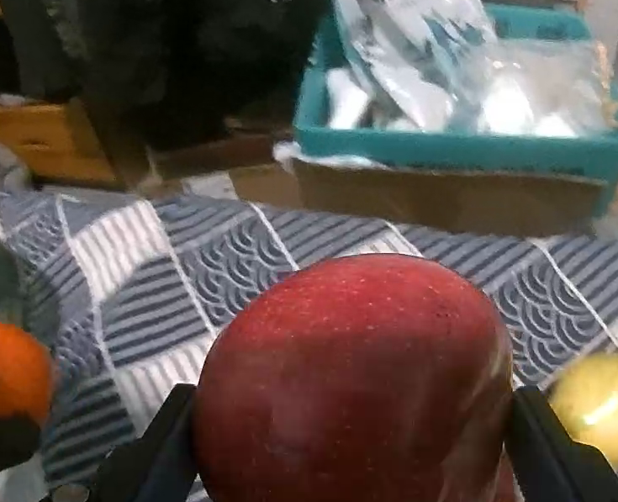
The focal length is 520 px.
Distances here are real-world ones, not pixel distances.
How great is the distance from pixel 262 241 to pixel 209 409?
0.291 metres

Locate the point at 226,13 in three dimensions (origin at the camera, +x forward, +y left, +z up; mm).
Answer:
(619, 111, 306)

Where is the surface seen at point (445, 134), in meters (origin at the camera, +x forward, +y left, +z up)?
(0.474, -0.128, 0.111)

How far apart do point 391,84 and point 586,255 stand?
0.966 feet

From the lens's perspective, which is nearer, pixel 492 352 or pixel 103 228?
pixel 492 352

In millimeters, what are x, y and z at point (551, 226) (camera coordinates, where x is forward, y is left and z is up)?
(544, -274, 29)

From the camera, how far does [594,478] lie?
7.0cm

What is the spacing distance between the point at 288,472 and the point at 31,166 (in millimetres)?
1137

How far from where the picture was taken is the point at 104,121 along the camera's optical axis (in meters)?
0.898

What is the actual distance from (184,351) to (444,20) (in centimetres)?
45.7

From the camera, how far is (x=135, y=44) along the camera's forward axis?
585mm

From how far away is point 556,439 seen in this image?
0.080 metres

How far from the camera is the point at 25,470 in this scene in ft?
0.922

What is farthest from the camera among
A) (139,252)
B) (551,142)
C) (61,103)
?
(61,103)

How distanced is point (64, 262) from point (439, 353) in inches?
15.25

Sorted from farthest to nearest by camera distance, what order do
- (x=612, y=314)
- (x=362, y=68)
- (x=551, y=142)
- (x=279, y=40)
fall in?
(x=279, y=40), (x=362, y=68), (x=551, y=142), (x=612, y=314)

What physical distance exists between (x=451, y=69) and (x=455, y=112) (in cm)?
4.8

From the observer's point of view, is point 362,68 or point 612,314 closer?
point 612,314

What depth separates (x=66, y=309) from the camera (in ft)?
1.241

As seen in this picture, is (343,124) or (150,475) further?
(343,124)

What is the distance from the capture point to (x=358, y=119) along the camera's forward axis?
563mm

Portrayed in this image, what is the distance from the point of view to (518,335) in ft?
1.050

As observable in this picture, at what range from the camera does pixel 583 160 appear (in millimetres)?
465
